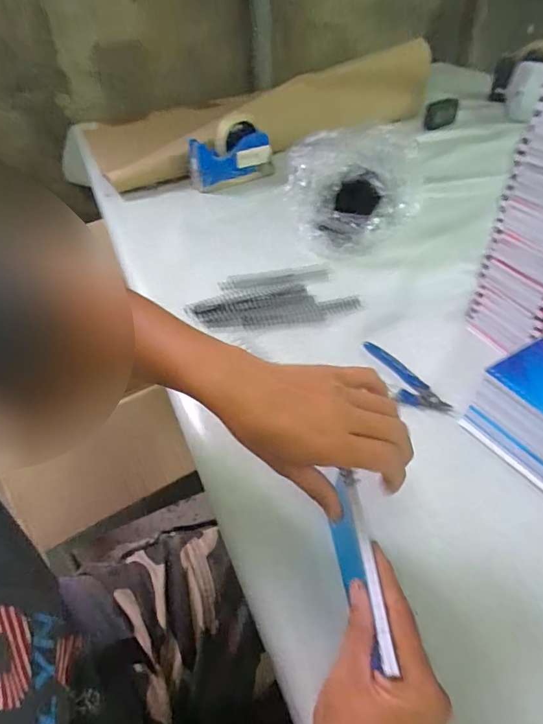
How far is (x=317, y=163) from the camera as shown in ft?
2.19

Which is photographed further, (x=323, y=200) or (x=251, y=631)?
(x=323, y=200)

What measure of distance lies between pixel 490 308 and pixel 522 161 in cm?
16.4

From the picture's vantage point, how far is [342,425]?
27.3 cm

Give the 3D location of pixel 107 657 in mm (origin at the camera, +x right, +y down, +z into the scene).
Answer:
(-130, 234, 342)

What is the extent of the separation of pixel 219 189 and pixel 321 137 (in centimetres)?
21.6

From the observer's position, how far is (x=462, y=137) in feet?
3.09

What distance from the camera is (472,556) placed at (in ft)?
1.15

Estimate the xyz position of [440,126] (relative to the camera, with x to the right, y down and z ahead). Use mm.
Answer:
(404, -563, 1008)

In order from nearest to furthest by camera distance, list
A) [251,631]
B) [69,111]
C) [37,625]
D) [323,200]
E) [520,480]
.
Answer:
[37,625]
[520,480]
[251,631]
[323,200]
[69,111]

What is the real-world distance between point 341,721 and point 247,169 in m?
0.82

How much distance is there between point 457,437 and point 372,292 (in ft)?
0.78

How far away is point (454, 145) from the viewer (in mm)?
916

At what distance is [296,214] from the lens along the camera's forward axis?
63.5cm

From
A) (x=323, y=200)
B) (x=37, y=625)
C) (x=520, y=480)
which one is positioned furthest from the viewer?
(x=323, y=200)

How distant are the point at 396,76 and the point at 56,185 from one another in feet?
3.21

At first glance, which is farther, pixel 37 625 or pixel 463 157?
pixel 463 157

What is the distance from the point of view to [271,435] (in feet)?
0.91

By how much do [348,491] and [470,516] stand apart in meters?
0.14

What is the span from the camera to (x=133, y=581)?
17.24 inches

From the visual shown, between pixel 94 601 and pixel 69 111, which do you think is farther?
pixel 69 111

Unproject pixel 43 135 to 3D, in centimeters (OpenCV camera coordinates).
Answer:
(-63.5, -62.9, 115.0)

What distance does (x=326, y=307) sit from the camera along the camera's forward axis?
1.844 feet
